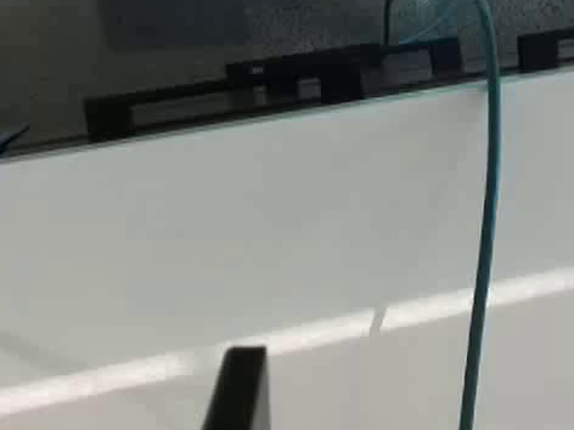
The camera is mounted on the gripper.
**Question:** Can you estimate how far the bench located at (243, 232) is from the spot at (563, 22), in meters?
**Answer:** 1.127 m

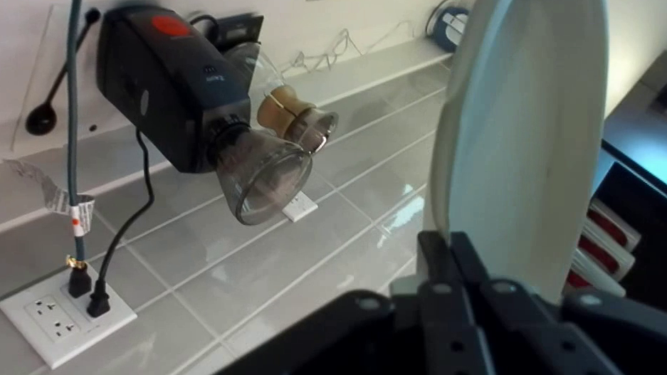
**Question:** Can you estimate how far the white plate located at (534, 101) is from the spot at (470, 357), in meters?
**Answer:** 0.141 m

